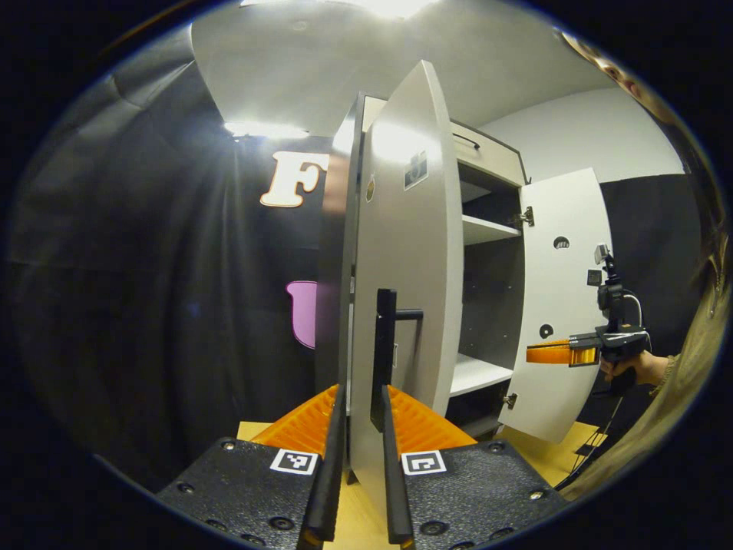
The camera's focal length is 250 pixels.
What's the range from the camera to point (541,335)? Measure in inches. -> Approx. 16.6 inches.
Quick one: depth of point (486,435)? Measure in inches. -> Approx. 17.6 inches.
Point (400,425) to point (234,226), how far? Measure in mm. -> Approx. 817 millimeters.
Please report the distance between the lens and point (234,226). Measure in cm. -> Approx. 72.0 centimeters.
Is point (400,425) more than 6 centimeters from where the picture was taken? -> Yep.
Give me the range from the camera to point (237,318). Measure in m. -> Approx. 0.704 meters.
